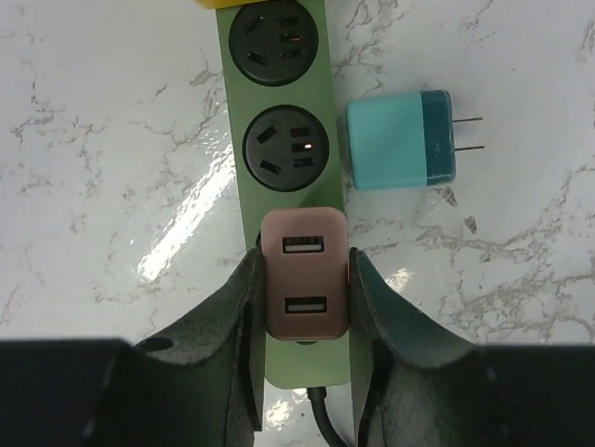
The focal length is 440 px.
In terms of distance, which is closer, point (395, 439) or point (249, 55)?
point (395, 439)

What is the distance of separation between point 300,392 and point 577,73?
21.2 centimetres

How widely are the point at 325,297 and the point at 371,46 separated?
0.433 ft

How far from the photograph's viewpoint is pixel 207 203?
0.735 feet

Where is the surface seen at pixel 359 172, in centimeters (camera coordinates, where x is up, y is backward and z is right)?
(2.2, -19.1, 2.7)

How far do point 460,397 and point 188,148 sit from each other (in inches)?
7.82

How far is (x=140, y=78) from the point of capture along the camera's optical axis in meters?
0.215

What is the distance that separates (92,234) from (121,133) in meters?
0.055

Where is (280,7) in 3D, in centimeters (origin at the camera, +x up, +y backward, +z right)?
(8.8, -17.6, -0.7)

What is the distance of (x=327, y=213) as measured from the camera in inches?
5.12

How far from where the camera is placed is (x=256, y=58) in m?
0.181

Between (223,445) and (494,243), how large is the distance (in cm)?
18.8

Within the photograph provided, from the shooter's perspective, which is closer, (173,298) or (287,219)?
(287,219)

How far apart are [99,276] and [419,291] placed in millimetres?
167

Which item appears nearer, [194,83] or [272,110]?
[272,110]

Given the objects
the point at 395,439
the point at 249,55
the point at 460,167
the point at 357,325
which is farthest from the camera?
the point at 460,167

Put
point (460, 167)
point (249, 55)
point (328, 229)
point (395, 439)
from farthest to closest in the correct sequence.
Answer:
point (460, 167) > point (249, 55) > point (328, 229) > point (395, 439)

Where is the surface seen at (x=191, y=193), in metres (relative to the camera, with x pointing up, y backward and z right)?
(0.015, -0.224, -0.053)

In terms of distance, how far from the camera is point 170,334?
85mm

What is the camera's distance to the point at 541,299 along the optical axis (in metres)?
0.220

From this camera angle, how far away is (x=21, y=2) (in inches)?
8.38

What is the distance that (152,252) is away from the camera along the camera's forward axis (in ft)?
0.757

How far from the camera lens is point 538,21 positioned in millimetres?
197
